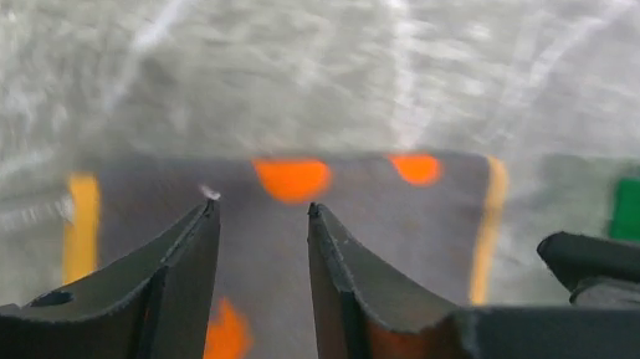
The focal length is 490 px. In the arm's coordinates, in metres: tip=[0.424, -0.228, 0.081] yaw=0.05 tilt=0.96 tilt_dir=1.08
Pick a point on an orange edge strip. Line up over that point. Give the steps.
Orange edge strip: at (80, 244)
Where the gripper would land: (177, 183)
Gap right in the picture ≈ -0.039 m
Gap up in the picture ≈ -0.020 m
Picture right, in the arm's axes = (cos(yaw), sin(yaw)) = (cos(0.05), sin(0.05)) = (0.999, 0.050)
Picture up, in the arm's axes = (-sin(yaw), cos(yaw)) = (-0.050, 0.999)
Move = gap right · picture right + gap up · picture up = -0.039 · (0.999, 0.050) + (-0.020) · (-0.050, 0.999) = (-0.038, -0.022) m
Goal = tip + move = (0.424, -0.228) + (-0.038, -0.022) = (0.386, -0.250) m
Distance to move = √((-0.038)² + (-0.022)²) = 0.044 m
Lined up before the move (within 0.02 m)? 0.044 ≥ 0.02, so no
